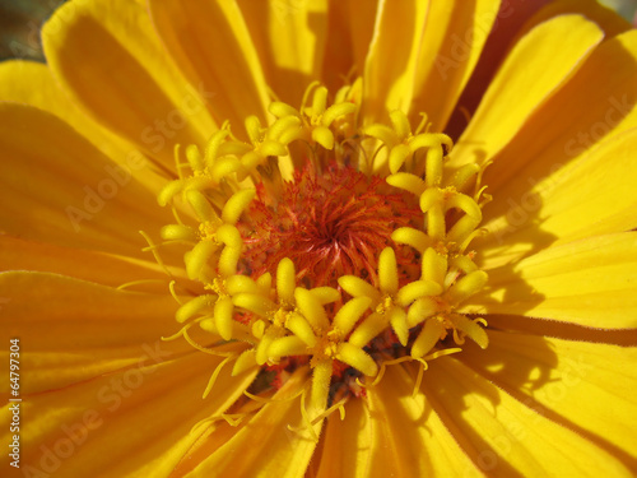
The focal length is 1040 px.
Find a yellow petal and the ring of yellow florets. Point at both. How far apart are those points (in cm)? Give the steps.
Yellow petal: at (528, 79), depth ≈ 7.6 cm
Ring of yellow florets: at (354, 298), depth ≈ 6.9 cm
Difference in the image plane ≈ 2.0 cm
Depth difference = 7.6 - 6.9 = 0.7 cm
Straight-line distance = √(difference in the image plane² + depth difference²) = √(2.0² + 0.7²) = 2.1 cm
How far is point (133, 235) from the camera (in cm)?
7.7
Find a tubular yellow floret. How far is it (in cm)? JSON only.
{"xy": [387, 270], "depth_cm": 7.0}
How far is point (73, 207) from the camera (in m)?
0.075
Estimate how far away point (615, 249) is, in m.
0.068
